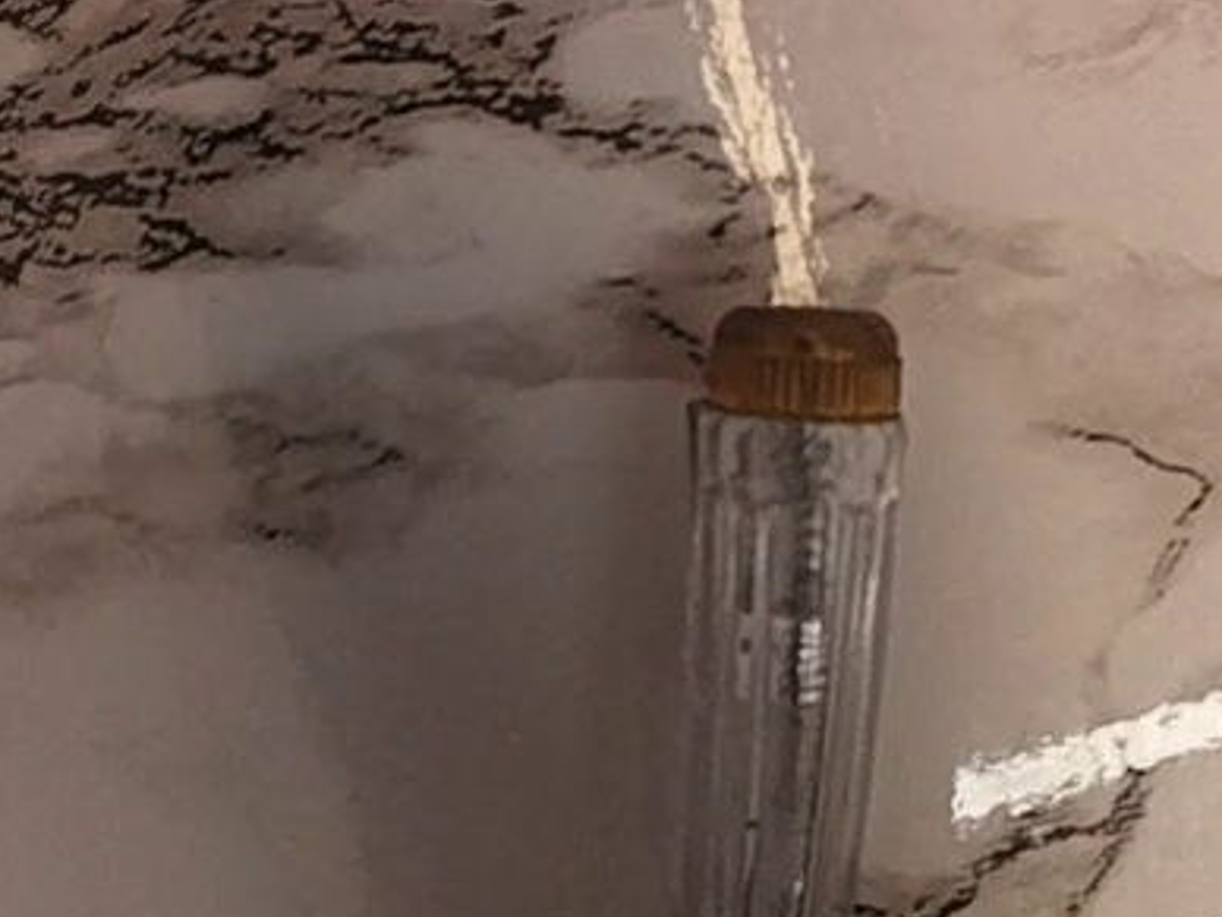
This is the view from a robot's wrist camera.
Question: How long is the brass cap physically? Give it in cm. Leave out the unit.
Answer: 1.2

